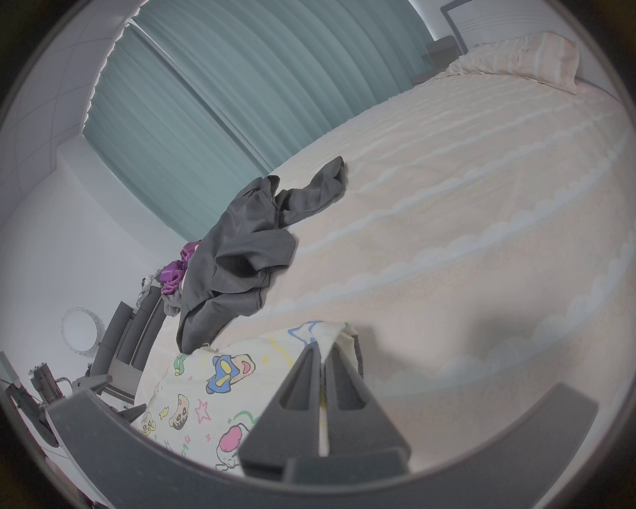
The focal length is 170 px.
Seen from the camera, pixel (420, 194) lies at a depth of 0.158 m.
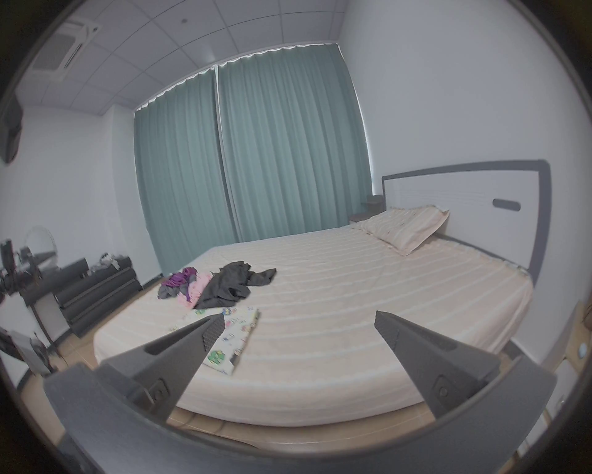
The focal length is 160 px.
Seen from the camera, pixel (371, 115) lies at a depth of 1.377 m.
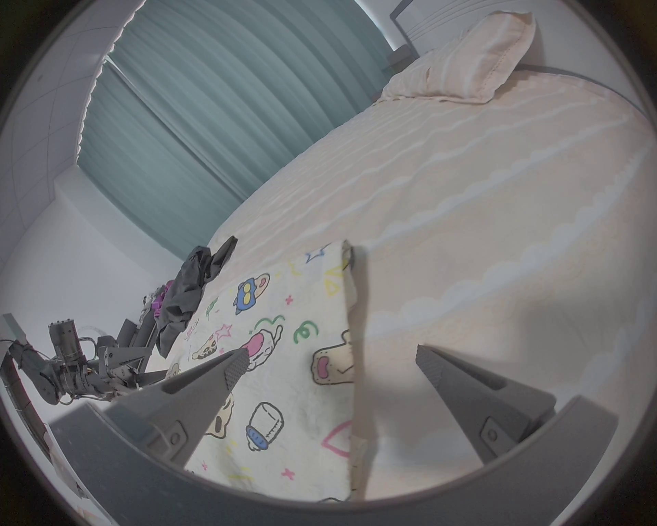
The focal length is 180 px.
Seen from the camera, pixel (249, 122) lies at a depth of 1.092 m.
